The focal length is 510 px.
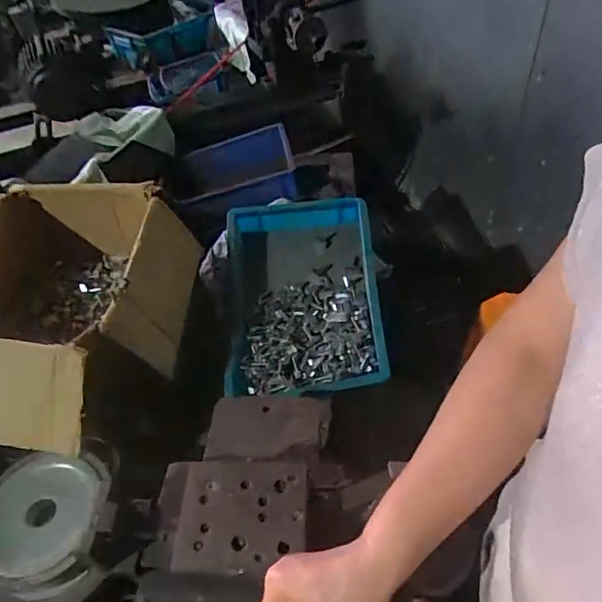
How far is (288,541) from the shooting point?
42.4cm

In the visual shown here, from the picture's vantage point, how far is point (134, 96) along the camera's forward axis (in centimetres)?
156.4

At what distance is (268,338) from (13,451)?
39.1cm

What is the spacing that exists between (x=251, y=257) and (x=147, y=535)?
56.4 cm

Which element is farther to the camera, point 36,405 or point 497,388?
point 36,405

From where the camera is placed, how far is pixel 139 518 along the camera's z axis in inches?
18.48

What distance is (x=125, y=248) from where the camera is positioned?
939 millimetres

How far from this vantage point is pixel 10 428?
0.654 m

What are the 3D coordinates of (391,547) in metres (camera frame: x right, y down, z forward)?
(0.063, 0.170, 0.352)

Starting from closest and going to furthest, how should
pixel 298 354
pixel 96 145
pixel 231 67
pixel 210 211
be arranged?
1. pixel 298 354
2. pixel 210 211
3. pixel 96 145
4. pixel 231 67

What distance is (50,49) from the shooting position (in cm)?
135.2

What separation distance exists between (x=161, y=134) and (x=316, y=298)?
2.117 ft

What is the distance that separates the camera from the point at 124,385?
0.703m

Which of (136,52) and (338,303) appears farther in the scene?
(136,52)

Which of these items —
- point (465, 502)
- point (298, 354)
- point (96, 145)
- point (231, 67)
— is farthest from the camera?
point (231, 67)

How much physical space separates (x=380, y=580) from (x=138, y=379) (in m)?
0.469

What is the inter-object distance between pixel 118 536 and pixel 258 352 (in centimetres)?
41.7

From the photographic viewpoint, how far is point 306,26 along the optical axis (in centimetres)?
123.7

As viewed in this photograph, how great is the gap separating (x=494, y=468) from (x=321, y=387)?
1.291 feet

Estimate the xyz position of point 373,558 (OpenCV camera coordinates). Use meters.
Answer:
(0.050, 0.176, 0.348)

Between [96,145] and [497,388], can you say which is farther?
[96,145]

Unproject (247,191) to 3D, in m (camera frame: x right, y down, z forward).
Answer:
(-0.114, -0.232, 1.075)

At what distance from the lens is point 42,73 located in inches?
54.28
